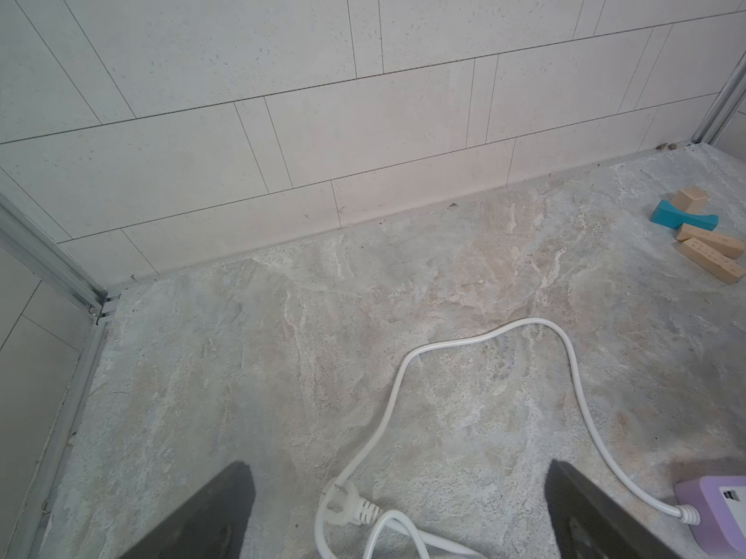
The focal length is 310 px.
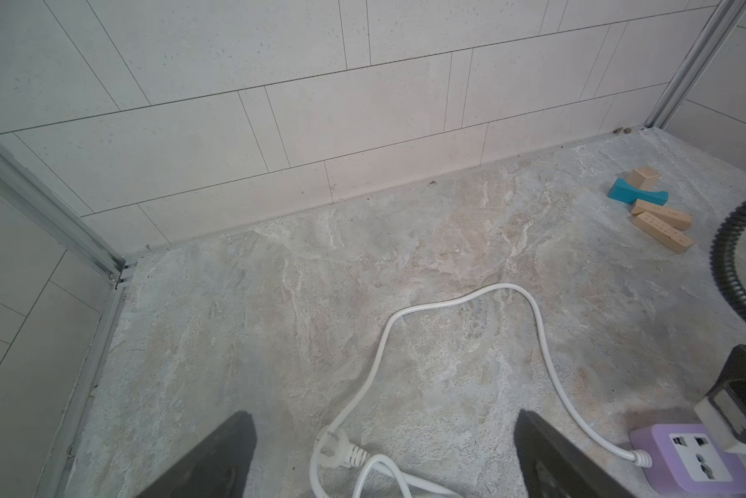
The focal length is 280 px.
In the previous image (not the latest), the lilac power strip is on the right.
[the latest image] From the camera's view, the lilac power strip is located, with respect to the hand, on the right.
